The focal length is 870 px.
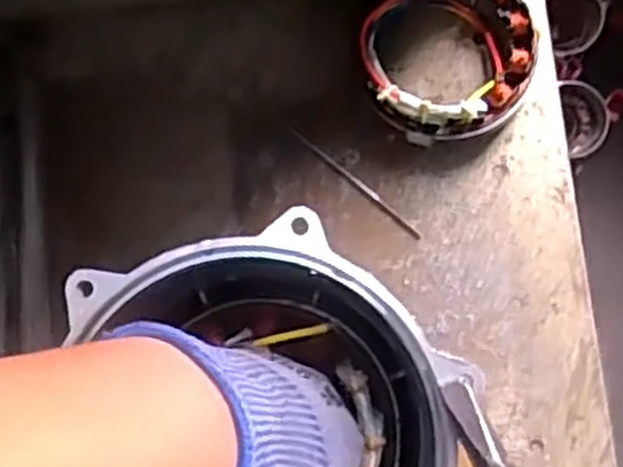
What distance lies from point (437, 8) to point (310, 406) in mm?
329

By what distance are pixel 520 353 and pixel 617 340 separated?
0.893 metres

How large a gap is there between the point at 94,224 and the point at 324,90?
17.0cm

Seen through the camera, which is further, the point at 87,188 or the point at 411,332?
the point at 87,188

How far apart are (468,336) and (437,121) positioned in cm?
13.5

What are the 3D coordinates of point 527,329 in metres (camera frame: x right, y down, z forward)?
(0.134, 0.060, 0.540)

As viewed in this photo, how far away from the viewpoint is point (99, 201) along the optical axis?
1.835 ft

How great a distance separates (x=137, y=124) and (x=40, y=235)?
0.306 ft

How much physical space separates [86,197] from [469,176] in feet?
0.804

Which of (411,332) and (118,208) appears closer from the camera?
(411,332)

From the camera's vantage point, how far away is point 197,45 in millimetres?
572

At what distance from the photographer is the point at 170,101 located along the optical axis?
570mm

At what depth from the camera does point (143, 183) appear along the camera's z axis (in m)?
0.563

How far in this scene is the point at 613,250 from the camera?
1.385m

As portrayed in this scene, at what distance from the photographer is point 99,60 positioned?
57.8 cm

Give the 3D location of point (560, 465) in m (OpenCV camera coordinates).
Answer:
(0.150, 0.140, 0.527)

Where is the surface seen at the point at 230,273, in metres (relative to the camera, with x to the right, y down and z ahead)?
(-0.035, 0.017, 0.377)

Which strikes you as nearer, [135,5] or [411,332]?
[411,332]

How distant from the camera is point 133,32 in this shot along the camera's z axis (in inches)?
22.71

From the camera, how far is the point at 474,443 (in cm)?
30.1

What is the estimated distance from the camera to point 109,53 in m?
0.578
